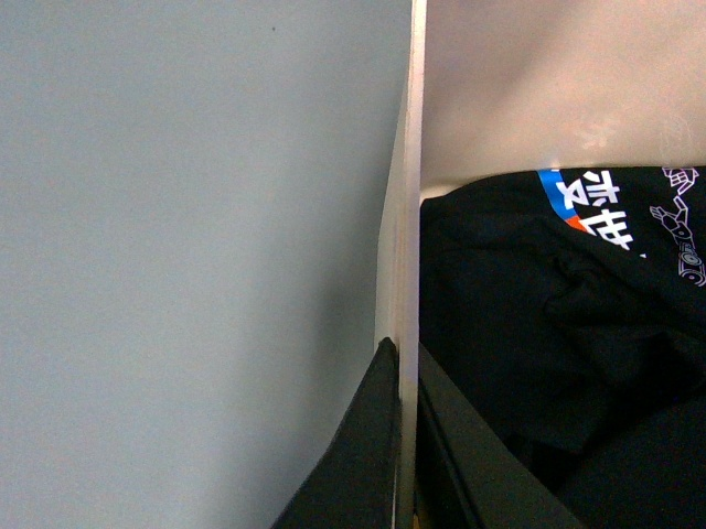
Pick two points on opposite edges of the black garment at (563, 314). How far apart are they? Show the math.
Real span ≈ 20.5 cm
Endpoints: (563, 170), (563, 486)
Span in the image = 486 − 170 = 316 px
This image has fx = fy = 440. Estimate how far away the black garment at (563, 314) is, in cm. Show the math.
Distance from the camera = focal length × real span ÷ span in the image = 440 × 20.5 ÷ 316 = 28.5 cm
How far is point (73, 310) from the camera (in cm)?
36.3
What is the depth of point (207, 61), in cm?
40.4
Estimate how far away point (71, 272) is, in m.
0.369
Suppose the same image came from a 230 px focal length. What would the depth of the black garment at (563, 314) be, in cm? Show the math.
Distance from the camera = focal length × real span ÷ span in the image = 230 × 20.5 ÷ 316 = 14.9 cm
